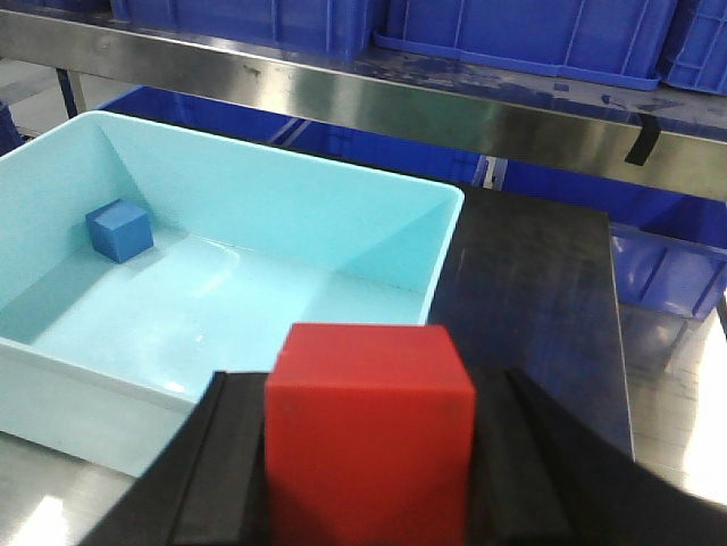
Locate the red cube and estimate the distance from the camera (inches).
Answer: 370,411, 3.4 in
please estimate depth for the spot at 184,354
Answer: 15.6 in
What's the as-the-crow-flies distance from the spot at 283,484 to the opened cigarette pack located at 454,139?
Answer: not in view
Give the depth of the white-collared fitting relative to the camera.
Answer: not in the image
